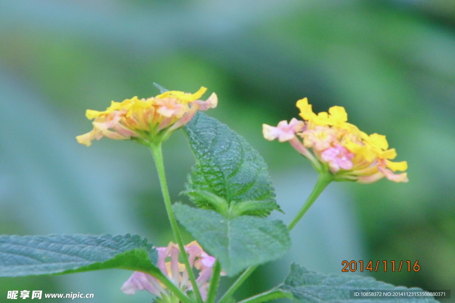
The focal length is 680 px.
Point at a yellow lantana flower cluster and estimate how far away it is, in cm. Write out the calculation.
Pixel: (339, 145)
Endpoints: (264, 125), (405, 174)
Size in the image = sqrt((405 - 264)^2 + (174 - 125)^2) = 149 px
True size: about 3.2 cm
Depth = focal length * true size / size in the image = 680 * 3.2 / 149 = 14.6 cm
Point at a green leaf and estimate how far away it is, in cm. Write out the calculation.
Pixel: (234, 238)
Endpoints: (178, 220), (285, 251)
Size in the image = sqrt((285 - 178)^2 + (251 - 220)^2) = 111 px
True size: about 2.1 cm
Depth = focal length * true size / size in the image = 680 * 2.1 / 111 = 12.9 cm
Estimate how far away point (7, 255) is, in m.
0.135
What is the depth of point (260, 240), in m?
0.127
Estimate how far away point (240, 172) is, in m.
0.153
